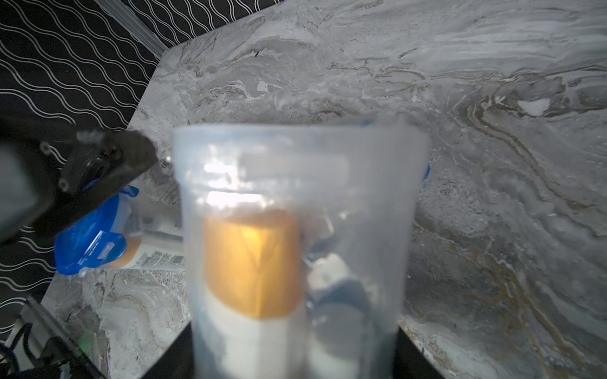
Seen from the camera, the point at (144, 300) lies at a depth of 0.332 metres.
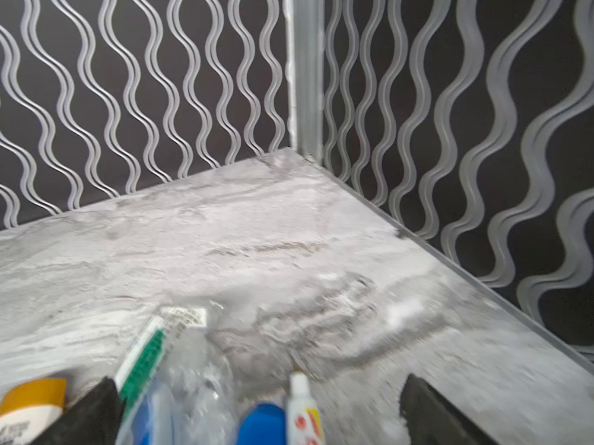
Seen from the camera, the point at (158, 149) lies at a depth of 0.448 metres.
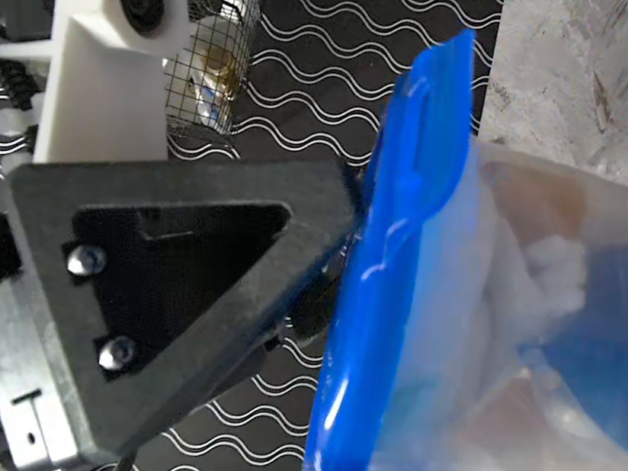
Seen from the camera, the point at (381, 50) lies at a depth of 0.643 metres.
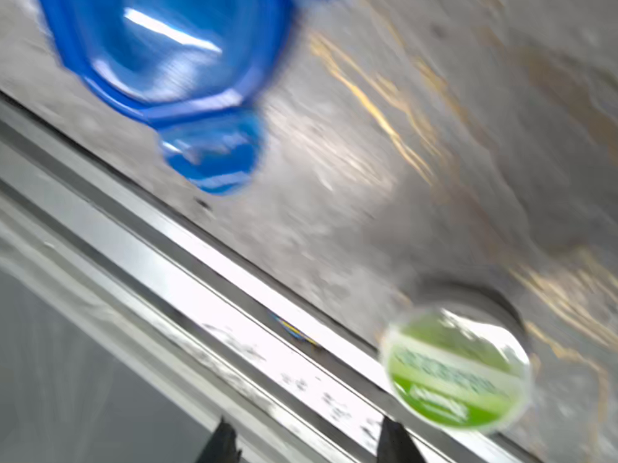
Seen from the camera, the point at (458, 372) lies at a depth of 0.134 metres.
